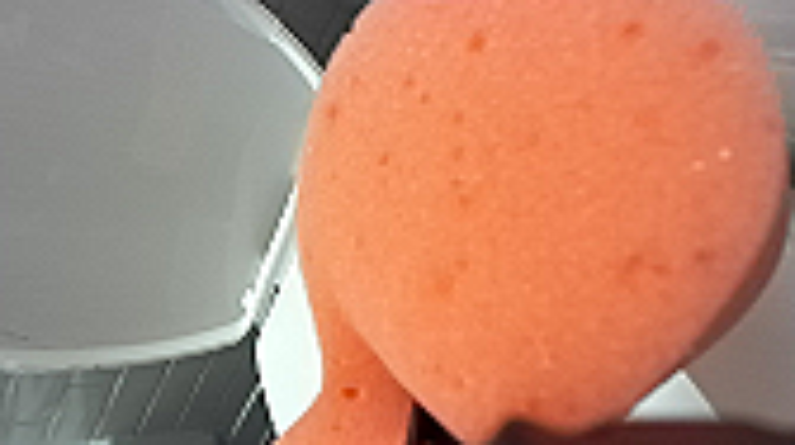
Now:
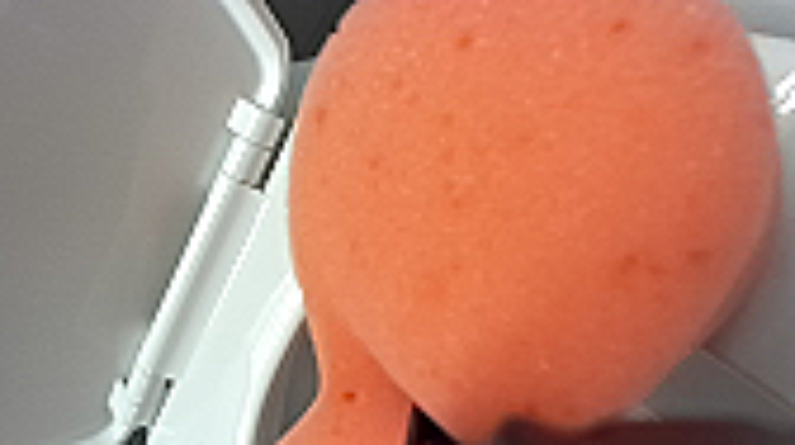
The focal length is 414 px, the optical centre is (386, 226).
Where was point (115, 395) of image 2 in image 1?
[247, 297]
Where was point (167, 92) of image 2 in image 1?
[275, 121]
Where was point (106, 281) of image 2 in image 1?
[242, 228]
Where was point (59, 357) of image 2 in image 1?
[217, 271]
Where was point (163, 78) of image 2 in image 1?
[272, 114]
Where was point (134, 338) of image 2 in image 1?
[255, 263]
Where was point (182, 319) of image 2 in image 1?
[282, 250]
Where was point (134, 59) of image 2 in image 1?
[259, 105]
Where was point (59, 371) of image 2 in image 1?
[217, 280]
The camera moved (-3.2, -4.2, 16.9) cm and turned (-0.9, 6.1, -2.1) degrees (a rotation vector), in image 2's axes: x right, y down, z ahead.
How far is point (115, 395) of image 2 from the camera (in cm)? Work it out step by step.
Match in image 1: (247, 297)
Lens distortion: small
With the camera's turn undone = (247, 297) rotated by (0.9, -6.1, 2.1) degrees = (194, 287)
Parallax in y = 287 - 395 = -108 px
Pixels from centre = 287 - 226 = 61 px
Depth = (focal length × move down - pixels from centre × move ahead) / parallax = (414 × (-4.2) - 61 × 16.9) / (-108) = (-1738.8 - 1030.9) / (-108) = -2769.7 / (-108) = 25.6 cm
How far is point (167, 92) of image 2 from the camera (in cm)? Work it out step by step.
Match in image 1: (275, 121)
Lens distortion: small
With the camera's turn undone = (275, 121) rotated by (0.9, -6.1, 2.1) degrees = (230, 105)
Parallax in x = 230 - 167 = 63 px
Pixels from centre = 230 - 386 = -156 px
Depth = (focal length × move right - pixels from centre × move ahead) / parallax = (414 × (-3.2) - (-156) × 16.9) / 63 = (-1324.8 - (-2636.4)) / 63 = 1311.6 / 63 = 20.8 cm
